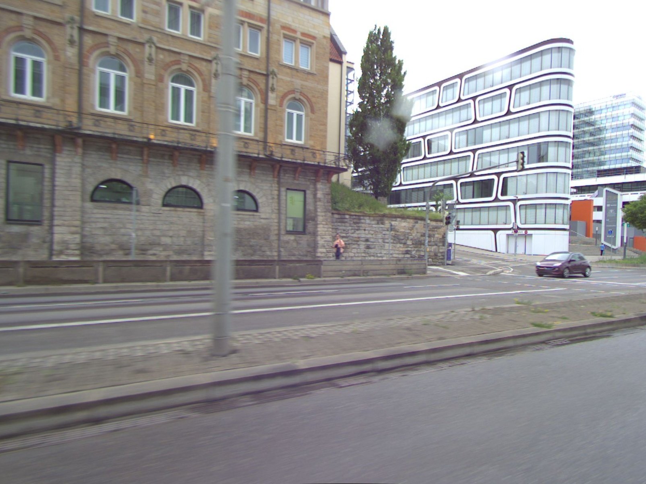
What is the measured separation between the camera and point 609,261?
3365cm

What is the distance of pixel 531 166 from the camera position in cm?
4665

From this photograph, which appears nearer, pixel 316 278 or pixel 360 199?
pixel 316 278

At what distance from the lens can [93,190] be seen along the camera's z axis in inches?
701

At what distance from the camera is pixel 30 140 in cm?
1665

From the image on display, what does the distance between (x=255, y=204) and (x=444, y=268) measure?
11.6 metres

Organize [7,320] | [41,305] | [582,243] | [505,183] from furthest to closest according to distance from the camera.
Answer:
[582,243], [505,183], [41,305], [7,320]

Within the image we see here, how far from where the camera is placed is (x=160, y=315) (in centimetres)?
854

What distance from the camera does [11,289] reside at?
12761mm

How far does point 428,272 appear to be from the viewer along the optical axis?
20.7 meters

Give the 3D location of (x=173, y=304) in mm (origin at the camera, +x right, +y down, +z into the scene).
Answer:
(-3720, 1502, 10242)

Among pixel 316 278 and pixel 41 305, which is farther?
pixel 316 278

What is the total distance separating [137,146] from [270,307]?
12.5m

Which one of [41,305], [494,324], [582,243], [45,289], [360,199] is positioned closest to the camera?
[494,324]

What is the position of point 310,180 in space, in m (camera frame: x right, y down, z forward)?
(-0.66, -3.27, 22.15)

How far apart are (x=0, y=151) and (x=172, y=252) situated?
7.15 metres

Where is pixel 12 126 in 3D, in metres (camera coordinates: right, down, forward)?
(-11.58, -4.17, 15.81)

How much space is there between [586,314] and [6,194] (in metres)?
19.9

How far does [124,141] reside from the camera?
1752cm

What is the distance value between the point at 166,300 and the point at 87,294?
10.6 feet

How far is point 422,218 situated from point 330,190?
6368 millimetres

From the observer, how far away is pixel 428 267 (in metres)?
23.3

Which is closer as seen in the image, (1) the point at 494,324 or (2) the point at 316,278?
(1) the point at 494,324
